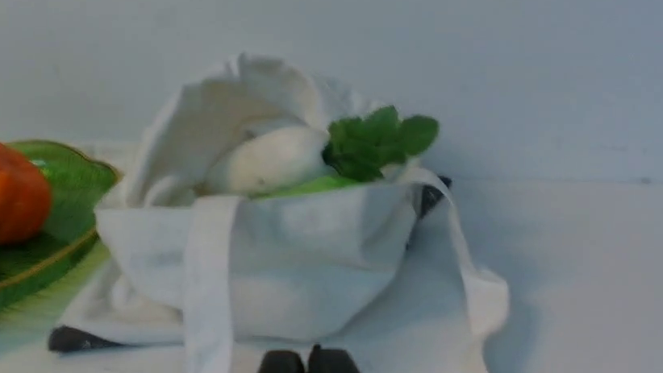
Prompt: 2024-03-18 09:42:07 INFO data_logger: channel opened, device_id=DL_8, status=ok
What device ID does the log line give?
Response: DL_8

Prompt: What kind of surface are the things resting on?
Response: They are resting on a plain white surface.

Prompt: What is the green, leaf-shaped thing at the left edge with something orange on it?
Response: A green leaf-shaped dish

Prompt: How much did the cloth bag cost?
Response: Can't tell from the photo.

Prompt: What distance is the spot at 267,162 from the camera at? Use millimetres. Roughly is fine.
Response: 481 mm.

